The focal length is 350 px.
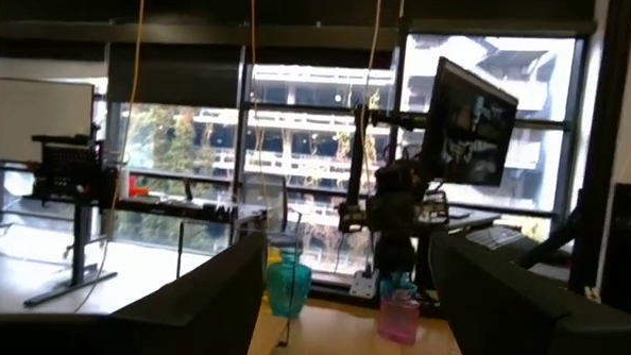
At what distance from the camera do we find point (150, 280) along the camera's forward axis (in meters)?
2.891

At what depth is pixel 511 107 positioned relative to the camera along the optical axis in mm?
1321

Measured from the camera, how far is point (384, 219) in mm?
545

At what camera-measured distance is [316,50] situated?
336.8 cm

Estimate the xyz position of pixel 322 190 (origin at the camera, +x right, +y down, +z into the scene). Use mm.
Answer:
(70, 134, 3455)

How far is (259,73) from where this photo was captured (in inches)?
137.04

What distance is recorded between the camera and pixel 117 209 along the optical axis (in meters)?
2.123

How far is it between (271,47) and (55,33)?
7.645 feet

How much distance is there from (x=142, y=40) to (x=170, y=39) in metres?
0.305

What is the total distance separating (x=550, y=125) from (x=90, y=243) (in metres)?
4.395

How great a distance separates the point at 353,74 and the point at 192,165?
1884 millimetres

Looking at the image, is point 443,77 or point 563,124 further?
point 563,124

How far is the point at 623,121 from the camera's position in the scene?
2.056 ft

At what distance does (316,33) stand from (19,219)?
359.3cm

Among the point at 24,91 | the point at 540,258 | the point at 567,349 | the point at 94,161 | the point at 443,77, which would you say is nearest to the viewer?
the point at 567,349

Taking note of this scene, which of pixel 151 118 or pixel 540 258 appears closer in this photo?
pixel 540 258

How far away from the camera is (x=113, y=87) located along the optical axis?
3.619 meters

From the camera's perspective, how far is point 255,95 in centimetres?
349.7

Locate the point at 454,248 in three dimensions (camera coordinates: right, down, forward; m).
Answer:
(0.037, 0.019, 0.091)

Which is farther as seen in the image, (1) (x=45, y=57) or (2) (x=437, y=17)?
(1) (x=45, y=57)

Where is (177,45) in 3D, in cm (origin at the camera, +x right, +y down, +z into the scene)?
(-140.9, -135.4, 353.7)

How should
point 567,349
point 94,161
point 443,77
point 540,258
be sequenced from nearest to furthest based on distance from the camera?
point 567,349
point 540,258
point 443,77
point 94,161
